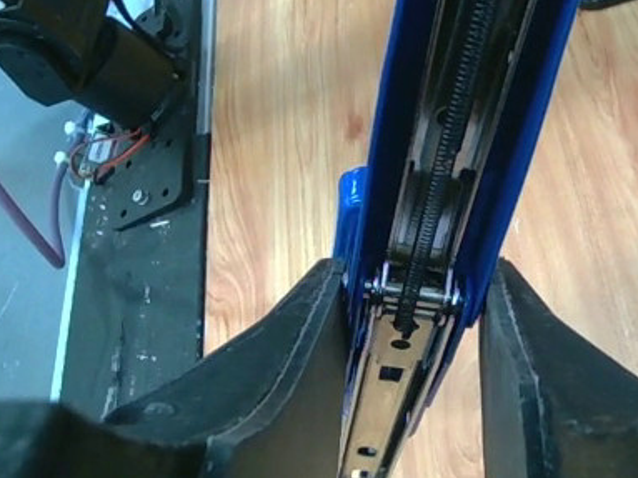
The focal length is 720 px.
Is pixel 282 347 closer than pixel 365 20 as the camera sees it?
Yes

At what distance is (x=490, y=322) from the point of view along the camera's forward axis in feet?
0.356

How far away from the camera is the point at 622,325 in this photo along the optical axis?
0.905 feet

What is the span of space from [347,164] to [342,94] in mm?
50

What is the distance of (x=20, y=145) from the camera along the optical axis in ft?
2.163

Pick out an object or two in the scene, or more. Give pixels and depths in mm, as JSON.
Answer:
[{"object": "blue stapler", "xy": [495, 12], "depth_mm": 90}]

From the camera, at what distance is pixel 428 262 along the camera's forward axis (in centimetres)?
12.0

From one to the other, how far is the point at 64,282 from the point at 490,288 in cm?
46.0

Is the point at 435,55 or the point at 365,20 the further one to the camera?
the point at 365,20

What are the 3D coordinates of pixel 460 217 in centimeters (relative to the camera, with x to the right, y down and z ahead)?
(2.3, -0.4, 11.4)

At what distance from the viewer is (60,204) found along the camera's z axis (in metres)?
0.573

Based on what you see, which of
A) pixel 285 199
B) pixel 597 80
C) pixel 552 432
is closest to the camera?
pixel 552 432

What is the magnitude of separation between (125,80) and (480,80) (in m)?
0.423

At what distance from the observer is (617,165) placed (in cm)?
29.9

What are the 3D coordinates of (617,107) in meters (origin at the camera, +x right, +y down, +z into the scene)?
(0.136, -0.060, 0.308)

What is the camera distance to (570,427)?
6.0 centimetres

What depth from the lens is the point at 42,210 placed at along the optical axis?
1.940 ft
